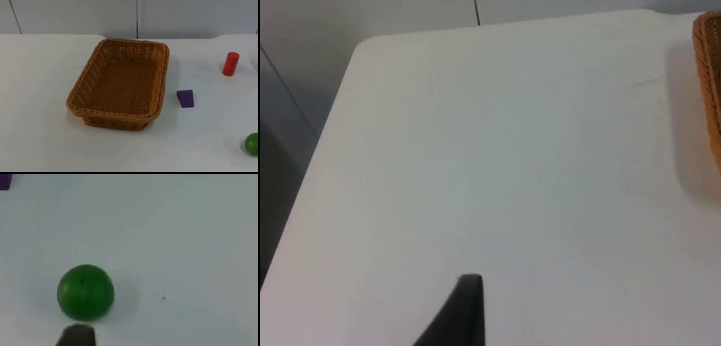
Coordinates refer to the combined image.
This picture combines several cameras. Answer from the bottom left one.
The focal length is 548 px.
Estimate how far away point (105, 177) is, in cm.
53.5
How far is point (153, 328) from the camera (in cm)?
43.1
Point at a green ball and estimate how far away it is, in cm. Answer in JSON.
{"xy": [86, 292], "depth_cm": 41.3}
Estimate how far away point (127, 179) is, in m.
0.53
